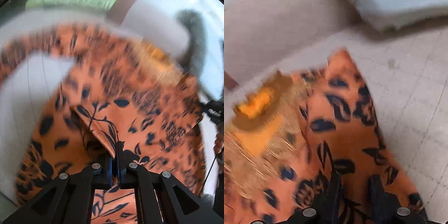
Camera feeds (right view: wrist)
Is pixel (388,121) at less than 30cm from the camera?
Yep
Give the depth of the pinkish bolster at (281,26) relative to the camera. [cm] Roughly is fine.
It's 34cm away.
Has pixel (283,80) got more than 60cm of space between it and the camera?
Nope
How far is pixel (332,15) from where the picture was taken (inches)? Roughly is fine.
It's 13in away.
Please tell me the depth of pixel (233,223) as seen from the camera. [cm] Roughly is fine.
Roughly 20cm.
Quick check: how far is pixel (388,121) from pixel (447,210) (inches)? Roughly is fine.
Looks like 5in.
